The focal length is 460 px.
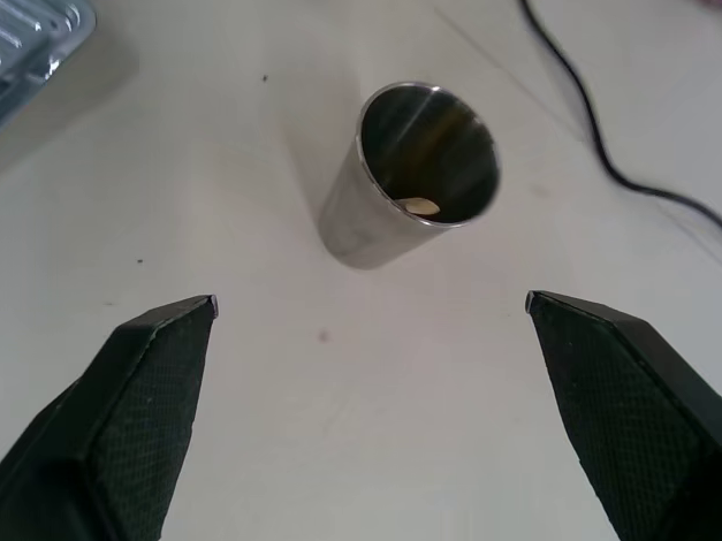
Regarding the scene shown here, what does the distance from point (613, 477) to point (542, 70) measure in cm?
35.0

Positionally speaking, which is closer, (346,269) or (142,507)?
(142,507)

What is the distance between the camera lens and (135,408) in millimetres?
64

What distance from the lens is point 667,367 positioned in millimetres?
66

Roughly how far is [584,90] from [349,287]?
25.8 cm

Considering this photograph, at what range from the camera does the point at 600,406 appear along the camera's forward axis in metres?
0.076

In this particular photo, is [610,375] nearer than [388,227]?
Yes

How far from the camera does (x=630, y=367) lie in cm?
6.8

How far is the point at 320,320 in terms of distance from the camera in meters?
0.239

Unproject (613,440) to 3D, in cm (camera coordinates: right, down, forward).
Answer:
(4.0, 2.7, 7.2)

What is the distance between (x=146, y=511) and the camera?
0.218ft

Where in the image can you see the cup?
(410, 174)

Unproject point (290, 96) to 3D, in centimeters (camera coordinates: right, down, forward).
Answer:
(-4.2, -10.5, 27.3)

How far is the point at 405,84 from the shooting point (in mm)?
184

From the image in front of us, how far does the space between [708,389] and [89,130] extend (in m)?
0.259

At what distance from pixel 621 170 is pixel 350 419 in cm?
28.1

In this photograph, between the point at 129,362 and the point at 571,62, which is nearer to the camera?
the point at 129,362

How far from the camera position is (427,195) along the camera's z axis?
23.2 centimetres
